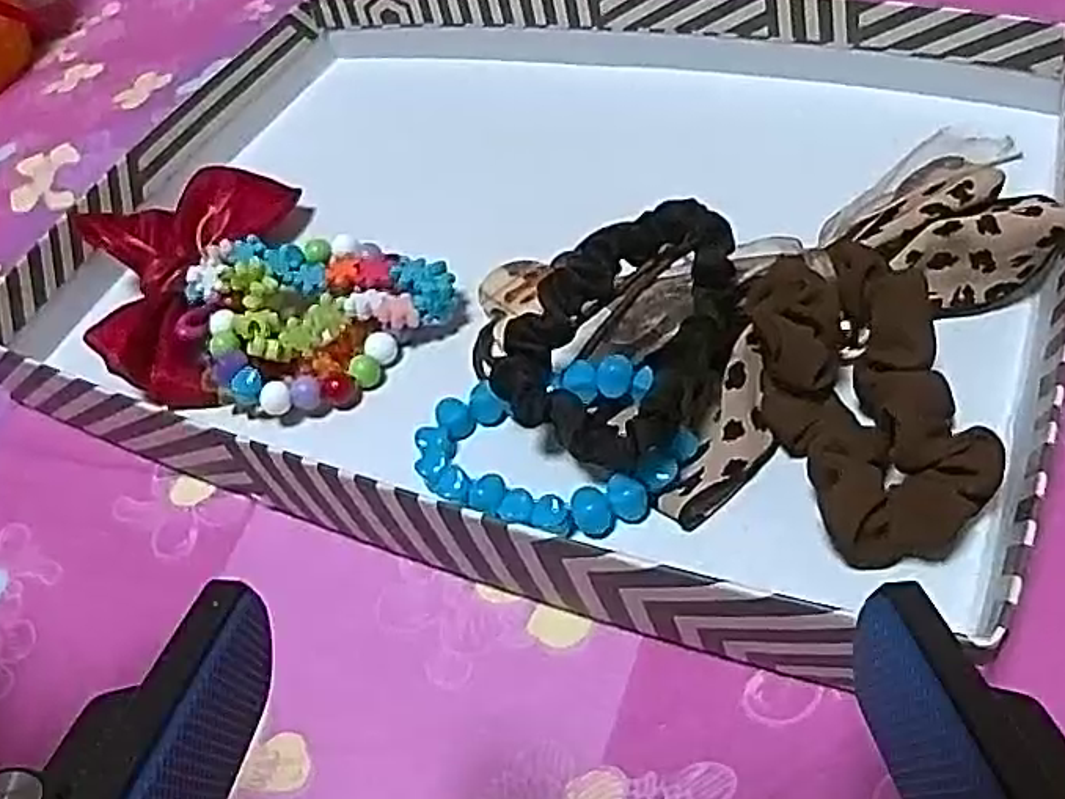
If this image had been mistakenly mirrored left-to-right, on which side of the black scrunchie at (517, 361) would the brown scrunchie at (944, 468) appear, right or left? -> left
If this image were shown on a transparent display and viewed from its front, is the red velvet bow at (142, 341) to the right or left of the brown scrunchie at (944, 468)? -> left
Suppose a tracker confused the two and placed the black scrunchie at (517, 361) at the red velvet bow at (142, 341)'s location. In the image, is its error toward the left or right? -> left
